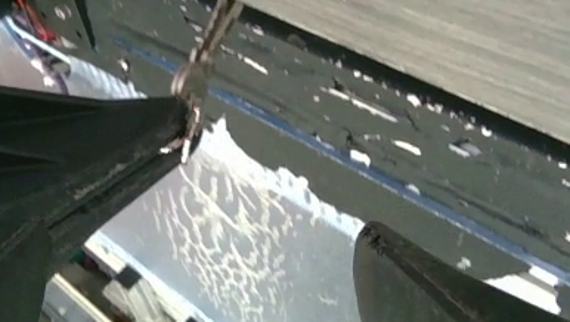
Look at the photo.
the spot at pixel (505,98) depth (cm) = 24
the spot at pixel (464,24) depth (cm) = 23
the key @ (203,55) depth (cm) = 20
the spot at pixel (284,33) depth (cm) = 30
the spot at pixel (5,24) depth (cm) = 52
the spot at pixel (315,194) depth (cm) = 36
